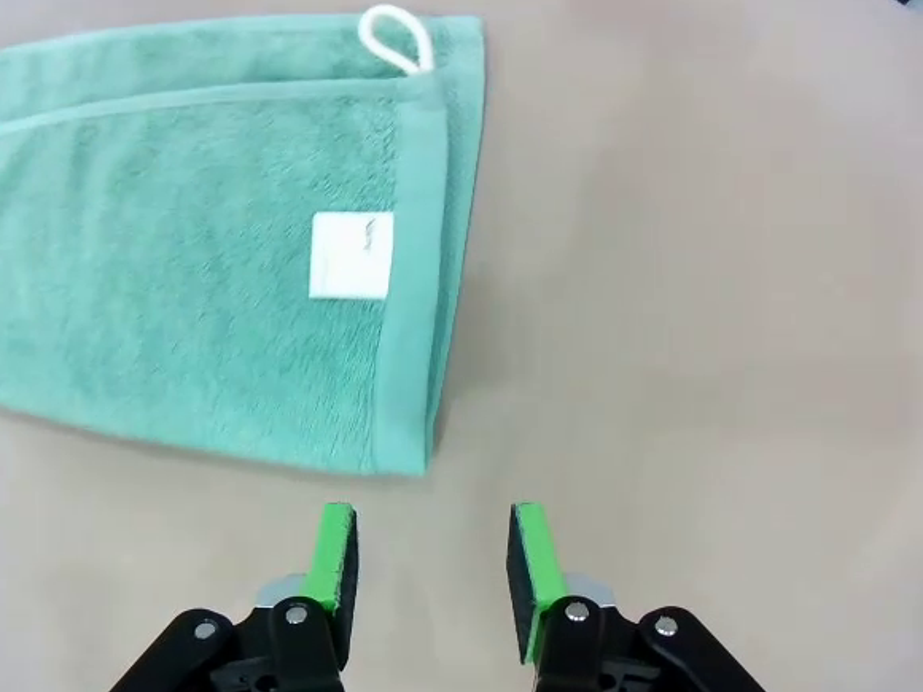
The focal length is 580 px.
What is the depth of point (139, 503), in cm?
25.3
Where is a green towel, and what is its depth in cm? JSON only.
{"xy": [118, 190], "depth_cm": 22.8}
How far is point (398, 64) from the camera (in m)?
0.21
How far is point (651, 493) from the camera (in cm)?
22.5
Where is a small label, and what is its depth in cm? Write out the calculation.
Location: (352, 242)
Endpoints: (350, 297), (352, 213)
Span in pixels = sqrt((352 - 350)**2 + (297 - 213)**2) = 84 px
Actual span ~ 3.4 cm
Depth = focal length * actual span / span in pixels = 580 * 3.4 / 84 = 23.5 cm
